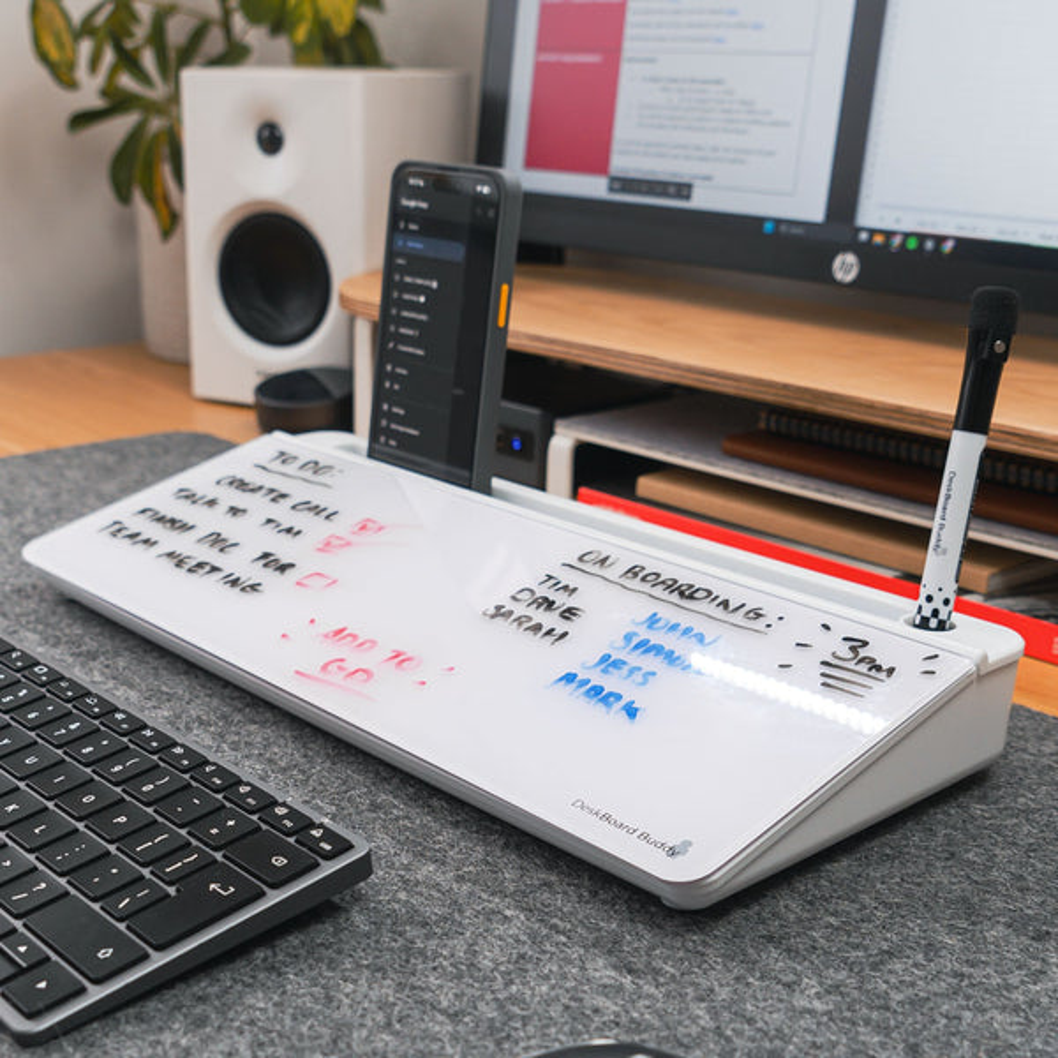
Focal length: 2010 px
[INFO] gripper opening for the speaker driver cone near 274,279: 8.9 cm
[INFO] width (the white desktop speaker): 14.1 cm
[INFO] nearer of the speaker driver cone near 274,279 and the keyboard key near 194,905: the keyboard key
